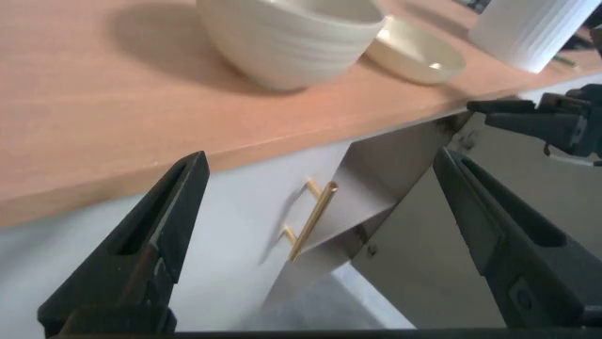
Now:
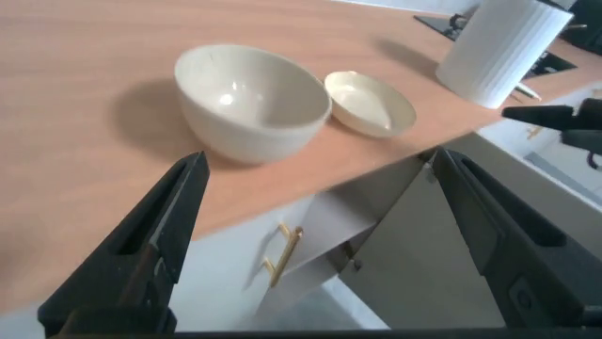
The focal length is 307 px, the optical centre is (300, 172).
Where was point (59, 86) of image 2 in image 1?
out of view
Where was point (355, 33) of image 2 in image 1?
out of view
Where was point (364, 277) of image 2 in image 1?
[379, 263]
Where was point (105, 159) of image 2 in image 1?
[101, 64]
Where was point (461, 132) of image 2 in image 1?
[505, 91]
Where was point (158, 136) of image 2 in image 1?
[168, 50]
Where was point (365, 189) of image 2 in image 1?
[384, 167]
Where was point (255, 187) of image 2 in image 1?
[290, 113]
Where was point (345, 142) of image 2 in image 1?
[387, 84]
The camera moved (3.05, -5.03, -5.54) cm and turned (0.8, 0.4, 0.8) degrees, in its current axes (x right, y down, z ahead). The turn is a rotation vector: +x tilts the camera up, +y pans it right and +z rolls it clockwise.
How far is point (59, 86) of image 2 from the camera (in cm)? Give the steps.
In image 1: out of view, so can't triangulate
Depth by eye ≈ 28.2 cm
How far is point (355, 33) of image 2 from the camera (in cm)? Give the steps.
In image 1: out of view, so can't triangulate
Depth by eye ≈ 77.4 cm
